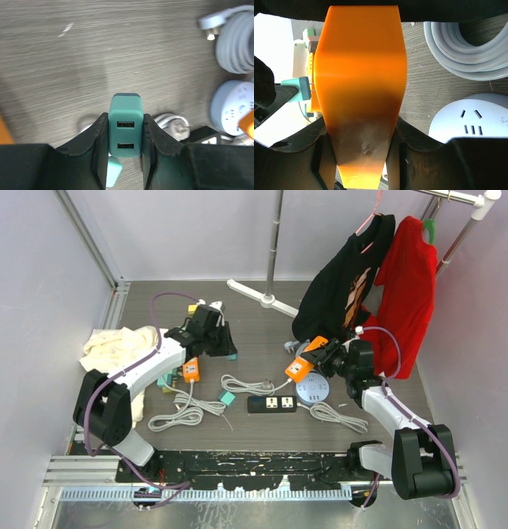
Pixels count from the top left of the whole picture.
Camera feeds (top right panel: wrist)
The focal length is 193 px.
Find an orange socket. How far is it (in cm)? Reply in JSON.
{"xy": [361, 66], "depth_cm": 6.5}
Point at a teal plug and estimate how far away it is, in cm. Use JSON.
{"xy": [304, 89], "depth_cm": 32.8}
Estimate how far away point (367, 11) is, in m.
0.086
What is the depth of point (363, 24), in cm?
7.9
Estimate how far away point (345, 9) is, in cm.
8.7
